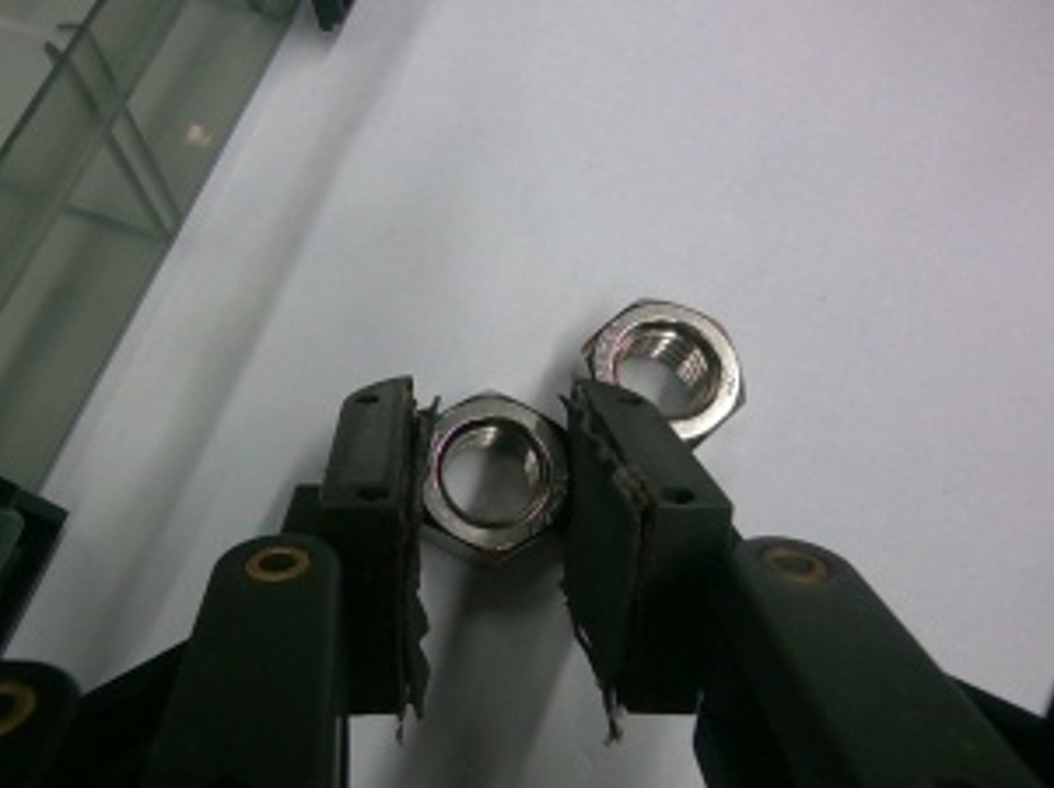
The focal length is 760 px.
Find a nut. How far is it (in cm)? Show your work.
Position in the image: (660, 330)
Endpoints: (611, 320), (737, 407)
Span in pixels = √((737 − 611)² + (407 − 320)²) = 153 px
True span ≈ 2.1 cm
Distance from the camera = focal length × true span / span in pixels = 760 × 2.1 / 153 = 10.4 cm
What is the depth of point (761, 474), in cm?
11.1
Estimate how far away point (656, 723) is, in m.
0.100
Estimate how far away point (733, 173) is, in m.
0.127
